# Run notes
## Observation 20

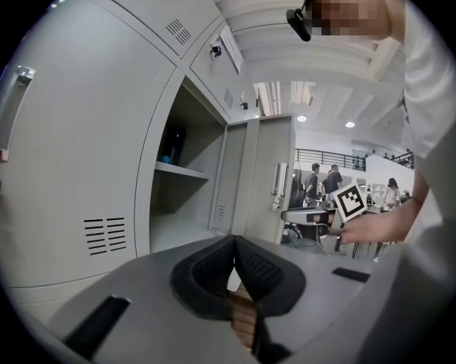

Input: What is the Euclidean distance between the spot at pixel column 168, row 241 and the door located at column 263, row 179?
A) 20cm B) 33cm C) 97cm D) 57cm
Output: B
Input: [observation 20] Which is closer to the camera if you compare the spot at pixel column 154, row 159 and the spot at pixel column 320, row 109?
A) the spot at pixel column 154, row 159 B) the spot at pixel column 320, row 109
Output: A
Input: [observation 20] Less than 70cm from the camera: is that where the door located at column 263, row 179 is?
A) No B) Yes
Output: B
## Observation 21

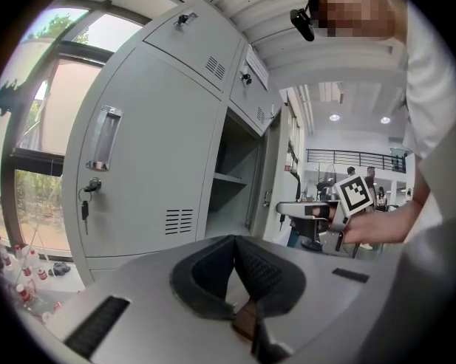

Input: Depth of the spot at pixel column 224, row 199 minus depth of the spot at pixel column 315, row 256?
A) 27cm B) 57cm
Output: B
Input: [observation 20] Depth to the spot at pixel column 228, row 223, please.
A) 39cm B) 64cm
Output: A
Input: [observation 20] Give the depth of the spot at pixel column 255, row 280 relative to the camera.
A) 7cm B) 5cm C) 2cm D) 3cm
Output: A
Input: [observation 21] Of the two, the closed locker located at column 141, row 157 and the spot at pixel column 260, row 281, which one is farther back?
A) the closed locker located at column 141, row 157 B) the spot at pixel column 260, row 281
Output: A
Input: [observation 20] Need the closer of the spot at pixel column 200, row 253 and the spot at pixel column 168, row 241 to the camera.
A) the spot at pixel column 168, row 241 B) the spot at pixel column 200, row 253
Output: B
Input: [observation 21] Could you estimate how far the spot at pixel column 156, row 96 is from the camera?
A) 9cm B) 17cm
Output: B
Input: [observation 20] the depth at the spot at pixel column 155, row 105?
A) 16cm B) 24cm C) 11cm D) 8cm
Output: A
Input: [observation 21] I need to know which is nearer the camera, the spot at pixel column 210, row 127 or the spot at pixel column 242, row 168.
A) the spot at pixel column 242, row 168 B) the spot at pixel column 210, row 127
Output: B
